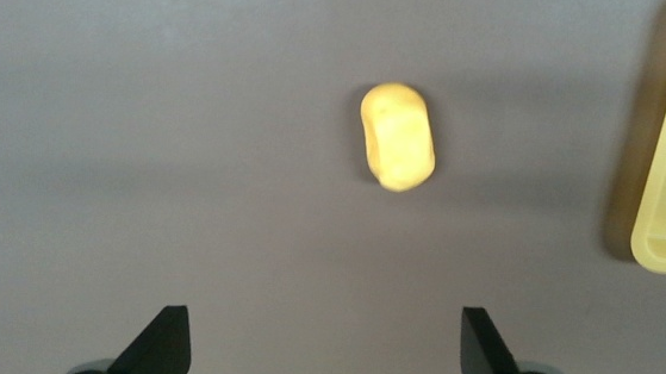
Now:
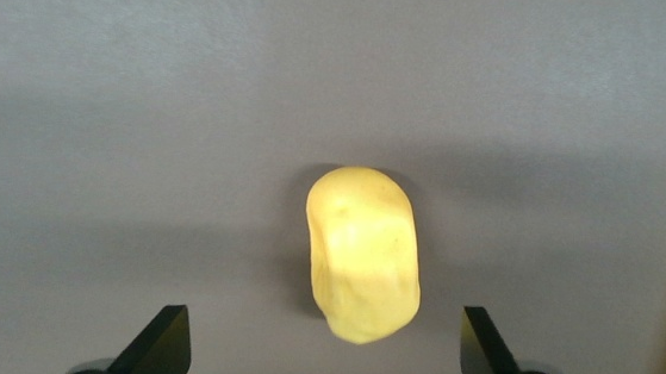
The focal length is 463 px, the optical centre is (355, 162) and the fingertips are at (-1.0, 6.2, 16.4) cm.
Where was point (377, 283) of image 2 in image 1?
[407, 151]
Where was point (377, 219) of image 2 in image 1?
[404, 113]
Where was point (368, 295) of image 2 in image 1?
[401, 158]
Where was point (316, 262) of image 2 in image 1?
[369, 144]
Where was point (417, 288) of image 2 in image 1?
[432, 154]
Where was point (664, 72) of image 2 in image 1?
[597, 0]
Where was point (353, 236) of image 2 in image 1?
[390, 125]
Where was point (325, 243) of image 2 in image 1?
[374, 131]
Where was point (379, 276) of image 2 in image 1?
[407, 147]
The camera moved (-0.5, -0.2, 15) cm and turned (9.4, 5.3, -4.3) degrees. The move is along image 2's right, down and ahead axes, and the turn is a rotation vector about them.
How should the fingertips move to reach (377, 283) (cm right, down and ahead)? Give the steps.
Same point in image 1: (407, 151)
Lens distortion: small
Without the rotation = (407, 151) rotated by (-9.4, -5.3, 4.3) degrees = (362, 230)
Parallax in y = 230 - 283 = -53 px
Pixels from centre = 230 - 162 = 68 px
Depth = (focal length * move down - pixels from centre * move ahead) / parallax = (463 * (-0.2) - 68 * 15) / (-53) = (-92.6 - 1020) / (-53) = -1112.6 / (-53) = 21.0 cm
Right of the camera = (x - centre x) * depth / focal length = (377 - 355) * 21.0 / 463 = 1.0 cm
Down from the camera = (y - centre y) * depth / focal length = (283 - 162) * 21.0 / 463 = 5.5 cm
From the fingertips = (right, down, depth) - fingertips = (1.0, 5.5, 21.0) - (-1.0, 6.2, 16.4) = (2.0, -0.7, 4.6) cm
Would closing now pinch that exact spot? no
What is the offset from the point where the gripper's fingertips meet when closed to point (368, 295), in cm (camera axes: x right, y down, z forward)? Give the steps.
Same point in image 1: (401, 158)
Lens distortion: small
Without the rotation = (401, 158) rotated by (-9.4, -5.3, 4.3) degrees = (356, 236)
Parallax in y = 236 - 295 = -59 px
Pixels from centre = 236 - 162 = 74 px
Depth = (focal length * move down - pixels from centre * move ahead) / parallax = (463 * (-0.2) - 74 * 15) / (-59) = (-92.6 - 1110) / (-59) = -1202.6 / (-59) = 20.4 cm
Right of the camera = (x - centre x) * depth / focal length = (368 - 355) * 20.4 / 463 = 0.6 cm
Down from the camera = (y - centre y) * depth / focal length = (295 - 162) * 20.4 / 463 = 5.9 cm
From the fingertips = (right, down, depth) - fingertips = (0.6, 5.9, 20.4) - (-1.0, 6.2, 16.4) = (1.6, -0.3, 4.0) cm
Would closing now pinch that exact spot? no
